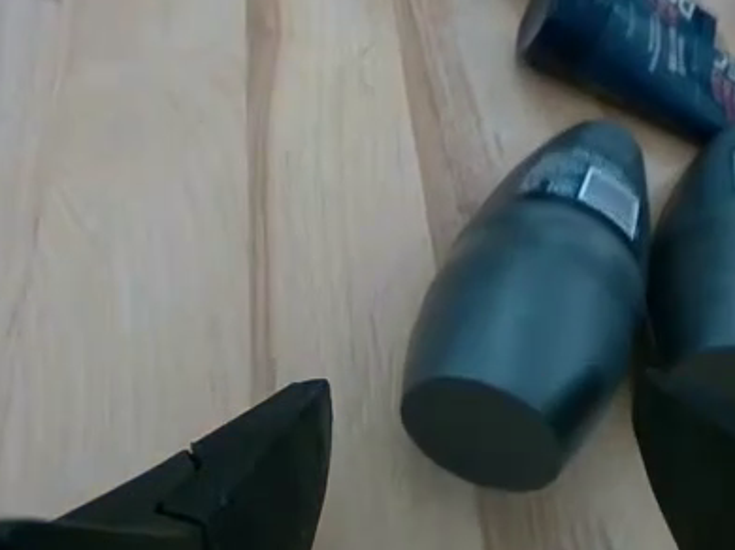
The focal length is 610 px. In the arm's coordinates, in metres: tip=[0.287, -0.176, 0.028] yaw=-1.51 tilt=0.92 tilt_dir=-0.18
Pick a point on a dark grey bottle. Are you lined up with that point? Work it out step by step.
Dark grey bottle: at (530, 309)
Spot straight below the gripper: (481, 391)
Error right in the picture ≈ 0.008 m
Error up in the picture ≈ 0.015 m
Picture right, in the arm's axes = (cos(yaw), sin(yaw)) = (cos(-1.51), sin(-1.51)) = (0.061, -0.998)
Picture up, in the arm's axes = (-sin(yaw), cos(yaw)) = (0.998, 0.061)
Move = error right × picture right + error up × picture up = 0.008 × (0.061, -0.998) + 0.015 × (0.998, 0.061) = (0.015, -0.007) m
New position = tip + move = (0.287, -0.176) + (0.015, -0.007) = (0.302, -0.183) m
Length of the move = √(0.015² + (-0.007)²) = 0.017 m
Lined up (within 0.02 m)? 0.017 < 0.02, so yes
